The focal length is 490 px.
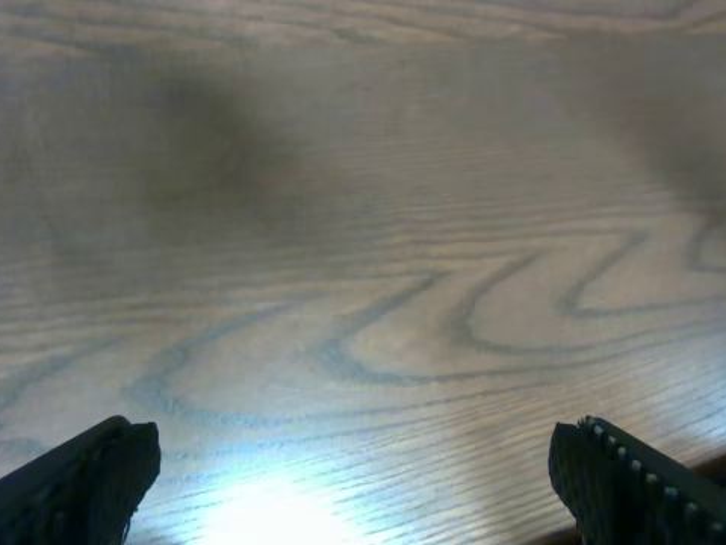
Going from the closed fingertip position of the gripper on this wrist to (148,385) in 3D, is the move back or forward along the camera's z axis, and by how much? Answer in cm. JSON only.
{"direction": "forward", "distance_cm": 19.3}

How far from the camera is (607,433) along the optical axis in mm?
85

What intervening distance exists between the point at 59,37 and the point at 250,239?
175mm

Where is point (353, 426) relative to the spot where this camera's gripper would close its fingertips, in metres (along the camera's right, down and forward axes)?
(-0.005, 0.066, 0.224)

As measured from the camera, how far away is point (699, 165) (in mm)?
445

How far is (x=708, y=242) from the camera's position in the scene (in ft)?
1.423

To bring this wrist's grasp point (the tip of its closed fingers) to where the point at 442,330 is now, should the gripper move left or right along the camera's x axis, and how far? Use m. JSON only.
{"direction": "right", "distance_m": 0.058}

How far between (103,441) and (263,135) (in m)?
0.280

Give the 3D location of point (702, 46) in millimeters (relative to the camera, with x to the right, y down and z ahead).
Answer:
(326, -217, 471)

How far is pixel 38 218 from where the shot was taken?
28.6cm

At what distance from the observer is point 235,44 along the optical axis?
0.338 meters

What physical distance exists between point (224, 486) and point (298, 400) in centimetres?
6.6

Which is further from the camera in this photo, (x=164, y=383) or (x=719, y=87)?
(x=719, y=87)

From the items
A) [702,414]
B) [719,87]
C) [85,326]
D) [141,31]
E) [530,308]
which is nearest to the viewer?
[85,326]

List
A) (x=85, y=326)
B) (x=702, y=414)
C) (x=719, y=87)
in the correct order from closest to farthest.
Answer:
(x=85, y=326), (x=702, y=414), (x=719, y=87)

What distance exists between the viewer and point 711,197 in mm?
444

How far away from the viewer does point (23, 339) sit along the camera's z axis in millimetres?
274

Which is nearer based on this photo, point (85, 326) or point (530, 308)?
point (85, 326)

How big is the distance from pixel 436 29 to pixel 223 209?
223 mm

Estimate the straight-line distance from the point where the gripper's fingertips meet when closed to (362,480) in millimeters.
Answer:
242

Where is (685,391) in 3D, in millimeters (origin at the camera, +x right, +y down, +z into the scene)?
(264, 97, 401)

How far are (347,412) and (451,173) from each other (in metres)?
0.189

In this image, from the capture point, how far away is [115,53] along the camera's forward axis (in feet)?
1.029

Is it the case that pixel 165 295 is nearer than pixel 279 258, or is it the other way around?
pixel 165 295

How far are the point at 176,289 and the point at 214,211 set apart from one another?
5.6 cm

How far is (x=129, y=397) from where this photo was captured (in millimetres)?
285

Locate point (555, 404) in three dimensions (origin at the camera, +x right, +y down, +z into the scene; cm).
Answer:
(14.3, 9.8, 36.5)
